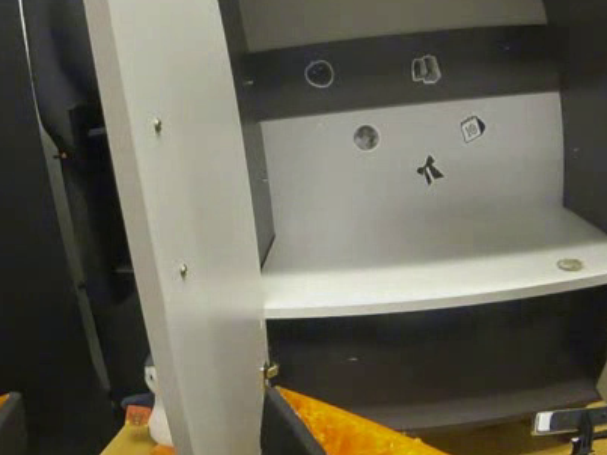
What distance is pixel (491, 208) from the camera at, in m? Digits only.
0.713
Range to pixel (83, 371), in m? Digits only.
1.101
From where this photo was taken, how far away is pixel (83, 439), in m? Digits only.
1.097
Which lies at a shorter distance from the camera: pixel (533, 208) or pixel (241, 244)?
pixel (241, 244)
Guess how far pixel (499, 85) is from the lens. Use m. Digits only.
0.658
